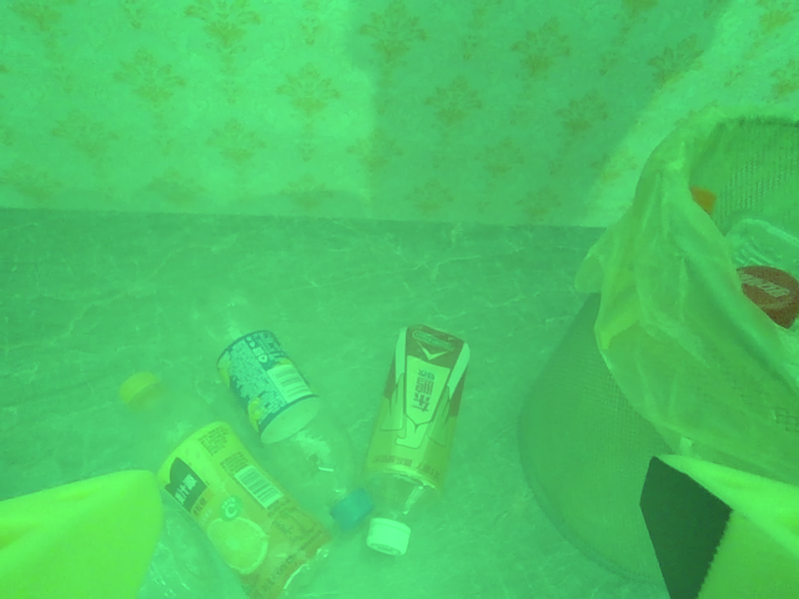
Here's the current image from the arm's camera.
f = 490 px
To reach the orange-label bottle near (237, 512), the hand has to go left.
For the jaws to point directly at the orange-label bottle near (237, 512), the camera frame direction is down.
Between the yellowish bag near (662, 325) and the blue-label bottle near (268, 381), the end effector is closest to the yellowish bag.
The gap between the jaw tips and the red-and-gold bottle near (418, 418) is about 11.7 inches.
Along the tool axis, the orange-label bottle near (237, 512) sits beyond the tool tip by 6.4 inches.
